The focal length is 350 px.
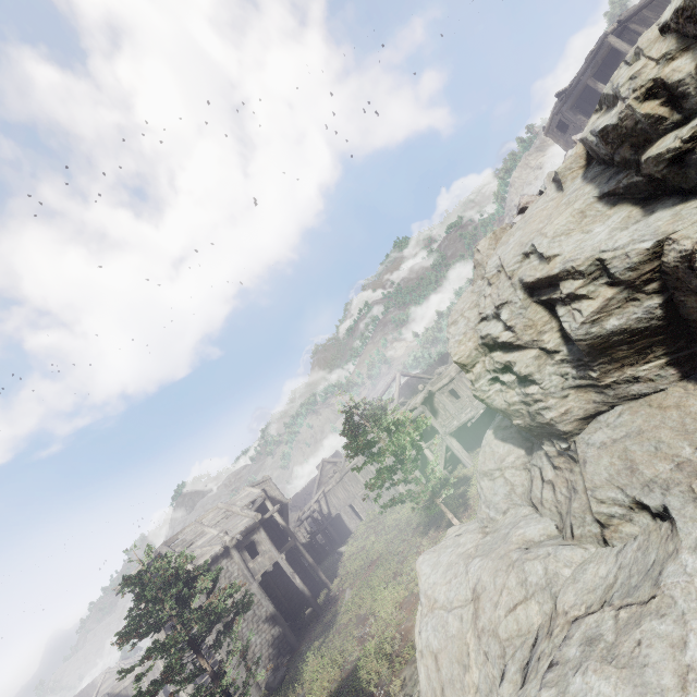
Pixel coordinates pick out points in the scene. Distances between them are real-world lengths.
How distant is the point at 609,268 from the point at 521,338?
2.20 m

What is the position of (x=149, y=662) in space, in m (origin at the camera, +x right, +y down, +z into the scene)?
(-19.07, 30.15, 33.44)

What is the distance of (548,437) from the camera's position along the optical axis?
24.6 feet

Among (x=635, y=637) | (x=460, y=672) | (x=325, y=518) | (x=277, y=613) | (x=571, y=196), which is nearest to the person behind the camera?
(x=635, y=637)

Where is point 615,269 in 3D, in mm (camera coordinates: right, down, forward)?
(3707, -1095, 4832)

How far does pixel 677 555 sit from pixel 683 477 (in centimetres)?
102

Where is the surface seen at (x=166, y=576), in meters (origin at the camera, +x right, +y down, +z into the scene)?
(-7.52, 9.40, 14.36)

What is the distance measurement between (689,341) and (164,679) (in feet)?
62.0

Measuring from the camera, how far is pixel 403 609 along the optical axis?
13664 millimetres

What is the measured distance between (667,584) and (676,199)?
460 centimetres

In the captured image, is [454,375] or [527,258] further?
[454,375]

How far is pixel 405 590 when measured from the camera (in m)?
15.0

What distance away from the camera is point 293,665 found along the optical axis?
18.5m

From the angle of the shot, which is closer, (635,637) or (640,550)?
(635,637)

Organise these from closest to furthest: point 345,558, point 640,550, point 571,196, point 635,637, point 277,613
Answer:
1. point 635,637
2. point 640,550
3. point 571,196
4. point 277,613
5. point 345,558

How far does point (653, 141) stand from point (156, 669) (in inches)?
1846

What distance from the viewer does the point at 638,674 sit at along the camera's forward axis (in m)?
3.49

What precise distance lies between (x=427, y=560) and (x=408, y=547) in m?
10.2

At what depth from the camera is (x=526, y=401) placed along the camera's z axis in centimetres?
721

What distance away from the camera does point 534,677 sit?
4949 millimetres

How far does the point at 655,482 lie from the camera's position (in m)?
4.91

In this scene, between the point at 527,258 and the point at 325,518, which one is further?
the point at 325,518

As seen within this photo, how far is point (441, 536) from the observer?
54.4ft
